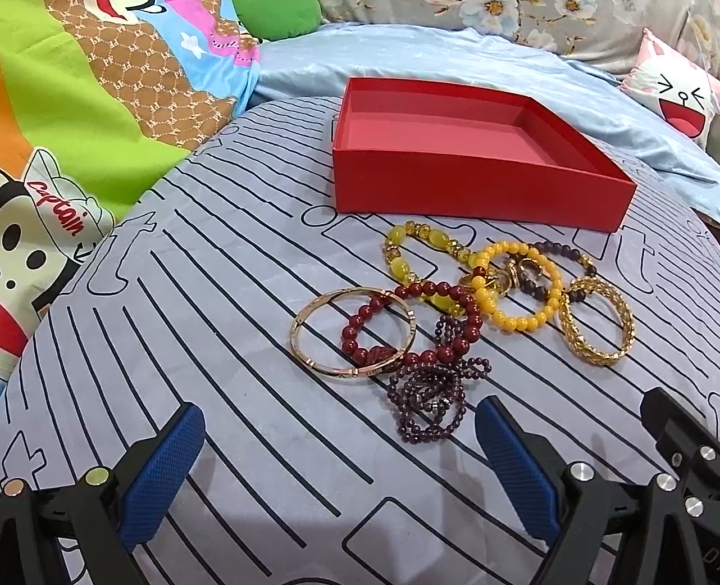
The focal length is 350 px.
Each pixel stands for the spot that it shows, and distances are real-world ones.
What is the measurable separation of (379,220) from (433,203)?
40mm

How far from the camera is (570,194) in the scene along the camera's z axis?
214 millimetres

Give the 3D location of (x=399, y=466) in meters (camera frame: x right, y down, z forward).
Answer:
(0.017, 0.070, 0.127)

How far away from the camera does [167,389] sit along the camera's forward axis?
147 mm

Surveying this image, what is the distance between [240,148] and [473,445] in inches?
13.46

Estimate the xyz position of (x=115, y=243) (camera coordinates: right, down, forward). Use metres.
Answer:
(-0.191, -0.041, 0.222)

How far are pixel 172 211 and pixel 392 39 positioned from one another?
0.862 metres

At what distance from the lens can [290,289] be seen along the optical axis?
19.3cm

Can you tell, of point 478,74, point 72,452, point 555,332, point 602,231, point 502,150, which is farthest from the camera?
point 478,74

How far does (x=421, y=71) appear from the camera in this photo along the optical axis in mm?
467

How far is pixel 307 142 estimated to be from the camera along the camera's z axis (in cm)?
33.5

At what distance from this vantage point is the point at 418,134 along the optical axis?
348 millimetres

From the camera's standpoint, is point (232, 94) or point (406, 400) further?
point (232, 94)

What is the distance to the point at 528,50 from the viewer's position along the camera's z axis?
2.848 feet

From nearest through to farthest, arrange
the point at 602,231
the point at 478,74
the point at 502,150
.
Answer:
the point at 602,231
the point at 502,150
the point at 478,74

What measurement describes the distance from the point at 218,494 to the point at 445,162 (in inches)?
8.66

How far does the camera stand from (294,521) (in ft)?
0.363

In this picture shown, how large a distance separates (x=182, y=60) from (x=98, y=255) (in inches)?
14.68

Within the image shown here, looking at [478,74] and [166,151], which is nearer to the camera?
[166,151]

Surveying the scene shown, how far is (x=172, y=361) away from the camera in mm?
158

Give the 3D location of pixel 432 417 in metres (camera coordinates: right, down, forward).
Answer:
(0.032, 0.054, 0.142)

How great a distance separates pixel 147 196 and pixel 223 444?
0.250 metres
